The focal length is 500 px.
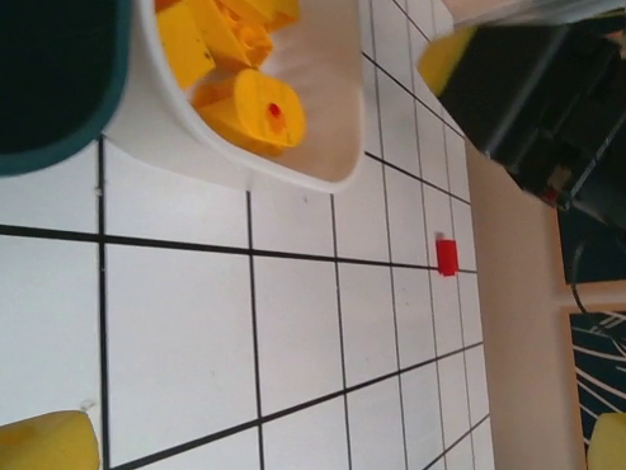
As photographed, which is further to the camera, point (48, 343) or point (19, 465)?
point (48, 343)

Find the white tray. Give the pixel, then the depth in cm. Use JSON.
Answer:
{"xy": [314, 163], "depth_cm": 30.4}

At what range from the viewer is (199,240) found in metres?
0.274

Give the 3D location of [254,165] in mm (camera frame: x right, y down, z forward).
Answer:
(-25, -30, 219)

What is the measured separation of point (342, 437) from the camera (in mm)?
363

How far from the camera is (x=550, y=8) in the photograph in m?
0.732

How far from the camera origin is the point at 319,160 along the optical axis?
0.305 meters

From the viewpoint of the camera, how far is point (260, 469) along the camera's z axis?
287 mm

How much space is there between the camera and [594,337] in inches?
26.45

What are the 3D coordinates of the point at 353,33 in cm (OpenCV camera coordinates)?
(2.6, -12.5, 31.6)

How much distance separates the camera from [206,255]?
27.6 cm

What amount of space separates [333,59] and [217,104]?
91 mm

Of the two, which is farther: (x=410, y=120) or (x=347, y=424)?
(x=410, y=120)

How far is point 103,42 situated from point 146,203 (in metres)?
0.094

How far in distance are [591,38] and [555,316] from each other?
584 millimetres

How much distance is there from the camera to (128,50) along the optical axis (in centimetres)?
16.7

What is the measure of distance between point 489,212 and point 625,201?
1.838 ft

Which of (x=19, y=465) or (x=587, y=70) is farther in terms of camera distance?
(x=587, y=70)
